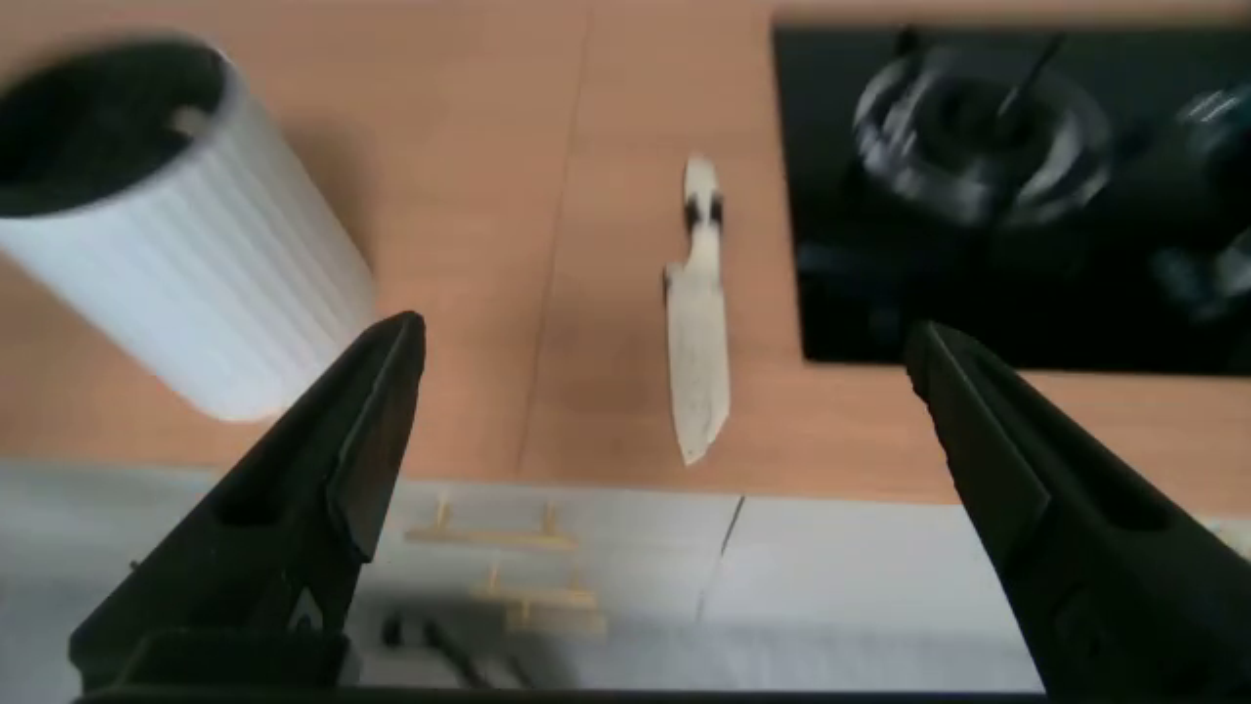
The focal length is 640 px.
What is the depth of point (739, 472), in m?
0.419
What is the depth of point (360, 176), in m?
0.567
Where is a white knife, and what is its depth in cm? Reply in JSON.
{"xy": [692, 280], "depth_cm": 48.3}
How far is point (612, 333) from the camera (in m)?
0.476
